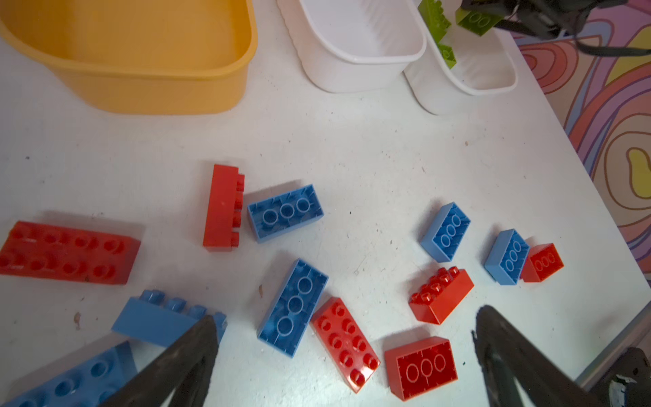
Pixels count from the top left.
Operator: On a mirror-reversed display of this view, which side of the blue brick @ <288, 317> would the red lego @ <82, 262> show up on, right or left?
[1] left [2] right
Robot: 2
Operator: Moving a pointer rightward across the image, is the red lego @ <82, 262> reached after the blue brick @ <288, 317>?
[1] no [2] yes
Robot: 1
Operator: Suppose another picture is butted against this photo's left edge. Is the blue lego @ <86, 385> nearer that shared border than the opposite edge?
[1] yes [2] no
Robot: 1
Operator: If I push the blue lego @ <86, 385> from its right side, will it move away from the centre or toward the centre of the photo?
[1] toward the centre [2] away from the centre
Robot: 2
